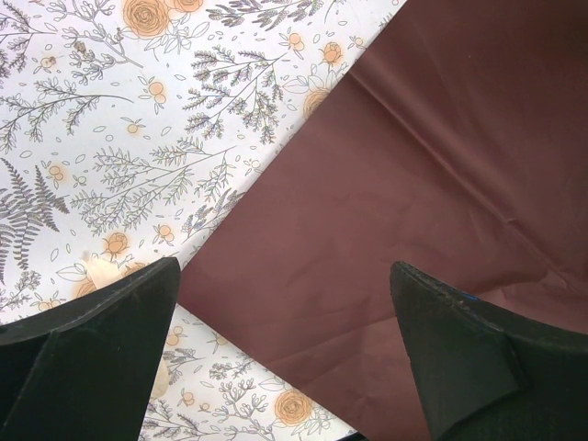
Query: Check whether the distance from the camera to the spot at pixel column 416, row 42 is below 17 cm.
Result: No.
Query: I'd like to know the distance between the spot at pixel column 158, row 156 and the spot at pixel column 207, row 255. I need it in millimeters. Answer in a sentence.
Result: The spot at pixel column 207, row 255 lies at a distance from the spot at pixel column 158, row 156 of about 102 mm.
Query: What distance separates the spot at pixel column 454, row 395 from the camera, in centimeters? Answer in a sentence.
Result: The spot at pixel column 454, row 395 lies at roughly 9.3 cm from the camera.
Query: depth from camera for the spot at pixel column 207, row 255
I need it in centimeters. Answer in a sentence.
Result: From the viewpoint of this photo, the spot at pixel column 207, row 255 is 33.7 cm away.
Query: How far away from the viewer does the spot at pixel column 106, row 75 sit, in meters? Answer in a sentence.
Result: The spot at pixel column 106, row 75 is at a depth of 0.321 m.
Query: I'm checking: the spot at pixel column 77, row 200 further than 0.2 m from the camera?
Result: Yes.
